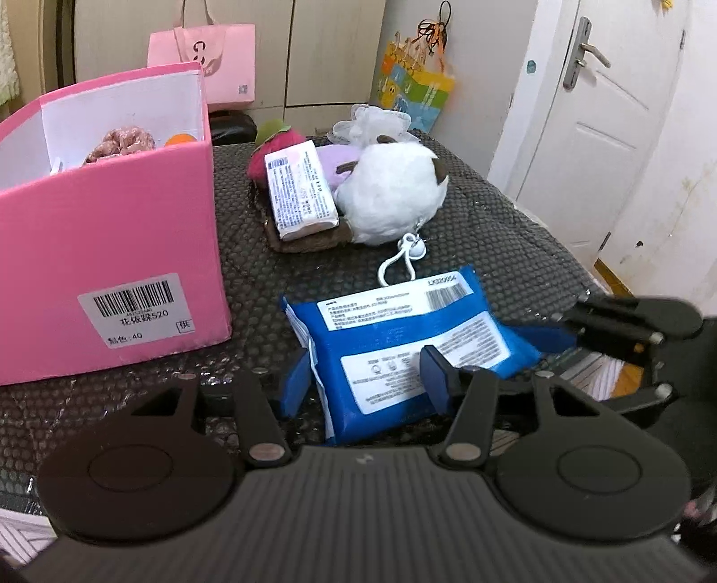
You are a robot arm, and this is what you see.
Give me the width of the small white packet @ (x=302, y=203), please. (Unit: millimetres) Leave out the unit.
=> 41
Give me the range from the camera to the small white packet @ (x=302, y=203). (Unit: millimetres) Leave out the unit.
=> 223
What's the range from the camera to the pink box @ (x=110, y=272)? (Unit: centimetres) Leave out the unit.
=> 10.7
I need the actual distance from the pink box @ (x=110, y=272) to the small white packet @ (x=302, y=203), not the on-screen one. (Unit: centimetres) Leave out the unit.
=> 13.9
